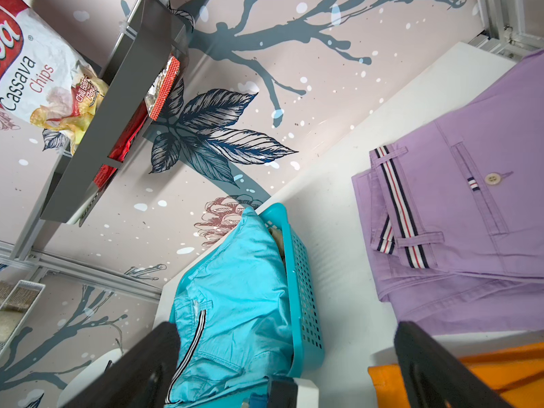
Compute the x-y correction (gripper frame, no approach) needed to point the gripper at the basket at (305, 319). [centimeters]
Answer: Right 3 cm, down 17 cm
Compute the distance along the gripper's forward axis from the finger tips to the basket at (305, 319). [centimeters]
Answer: About 14 cm
